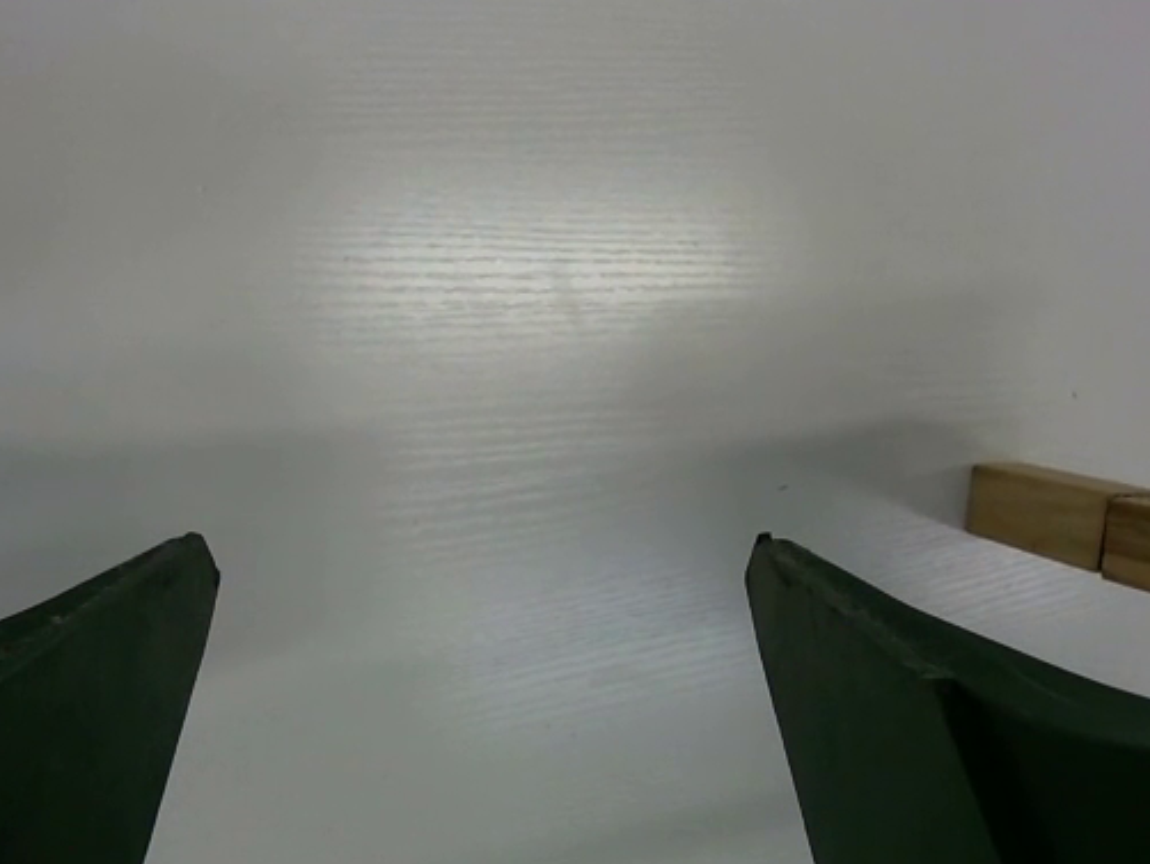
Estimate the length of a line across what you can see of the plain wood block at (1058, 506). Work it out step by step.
Actual span: about 3.2 cm
Endpoints: (1048, 557), (1065, 473)
Span in the image = sqrt((1065 - 1048)^2 + (557 - 473)^2) = 86 px
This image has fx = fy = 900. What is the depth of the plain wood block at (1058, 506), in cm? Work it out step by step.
Depth = focal length * actual span / span in the image = 900 * 3.2 / 86 = 33.5 cm
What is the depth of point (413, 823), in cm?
30.8
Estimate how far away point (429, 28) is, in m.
0.27
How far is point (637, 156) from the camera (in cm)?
29.7
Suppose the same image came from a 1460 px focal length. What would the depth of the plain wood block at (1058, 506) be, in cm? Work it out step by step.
Depth = focal length * actual span / span in the image = 1460 * 3.2 / 86 = 54.3 cm
